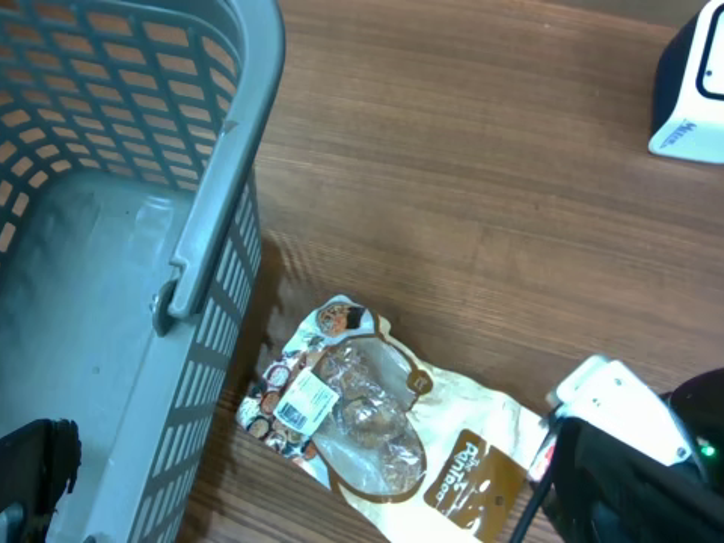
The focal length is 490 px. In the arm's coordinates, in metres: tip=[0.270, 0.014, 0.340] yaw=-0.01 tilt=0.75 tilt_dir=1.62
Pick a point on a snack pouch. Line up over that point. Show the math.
Snack pouch: pixel (418, 442)
Where the gripper would land: (330, 425)
Offset right in the image ≈ 0.072 m
Offset up in the image ≈ -0.013 m
Image right, in the arm's axes = (cos(yaw), sin(yaw)) = (cos(-0.01), sin(-0.01)) = (1.000, -0.010)
Image up, in the arm's axes = (-sin(yaw), cos(yaw)) = (0.010, 1.000)
Move = offset right * image right + offset up * image up = 0.072 * (1.000, -0.010) + (-0.013) * (0.010, 1.000) = (0.072, -0.014) m
New position = tip + move = (0.270, 0.014) + (0.072, -0.014) = (0.342, 0.000) m
Length of the move = sqrt(0.072^2 + (-0.014)^2) = 0.073 m
Lined up before moving (within 0.02 m)? 0.073 >= 0.02, so no
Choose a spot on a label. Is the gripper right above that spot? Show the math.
Label: pixel (306, 401)
Where the gripper would land: (330, 425)
Offset right in the image ≈ -0.020 m
Offset up in the image ≈ 0.020 m
Image right, in the arm's axes = (cos(yaw), sin(yaw)) = (cos(-0.01), sin(-0.01)) = (1.000, -0.010)
Image up, in the arm's axes = (-sin(yaw), cos(yaw)) = (0.010, 1.000)
Move = offset right * image right + offset up * image up = -0.020 * (1.000, -0.010) + 0.020 * (0.010, 1.000) = (-0.020, 0.020) m
New position = tip + move = (0.270, 0.014) + (-0.020, 0.020) = (0.250, 0.034) m
Length of the move = sqrt((-0.020)^2 + 0.020^2) = 0.028 m
Lined up (within 0.02 m)? 0.028 >= 0.02, so no
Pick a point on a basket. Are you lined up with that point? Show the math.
Basket: pixel (46, 122)
Where the gripper would land: (330, 425)
Offset right in the image ≈ -0.236 m
Offset up in the image ≈ 0.243 m
Image right, in the arm's axes = (cos(yaw), sin(yaw)) = (cos(-0.01), sin(-0.01)) = (1.000, -0.010)
Image up, in the arm's axes = (-sin(yaw), cos(yaw)) = (0.010, 1.000)
Move = offset right * image right + offset up * image up = -0.236 * (1.000, -0.010) + 0.243 * (0.010, 1.000) = (-0.234, 0.245) m
New position = tip + move = (0.270, 0.014) + (-0.234, 0.245) = (0.036, 0.259) m
Length of the move = sqrt((-0.234)^2 + 0.245^2) = 0.339 m
Lined up (within 0.02 m)? 0.339 >= 0.02, so no
